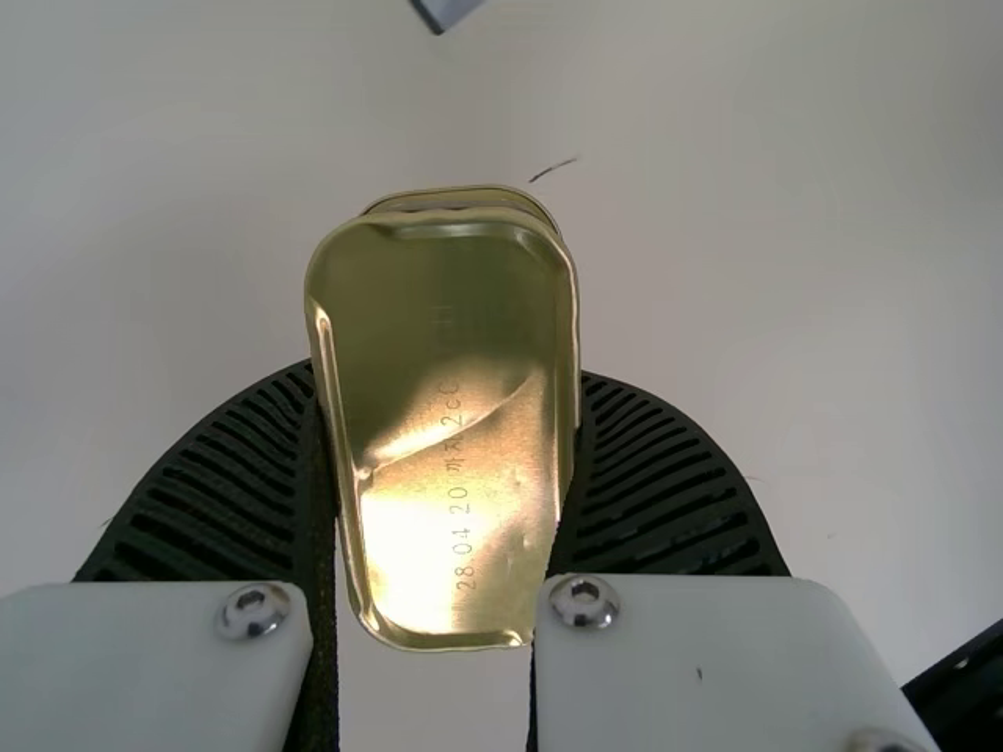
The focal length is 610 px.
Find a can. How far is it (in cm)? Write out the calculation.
Pixel: (442, 425)
Endpoints: (328, 424), (580, 413)
Span in pixels = sqrt((580 - 328)^2 + (424 - 413)^2) = 252 px
Physical span ≈ 4.6 cm
Distance from the camera = focal length * physical span / span in pixels = 610 * 4.6 / 252 = 11.1 cm
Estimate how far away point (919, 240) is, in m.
0.256
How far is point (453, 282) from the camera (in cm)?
10.6
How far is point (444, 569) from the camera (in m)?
0.121
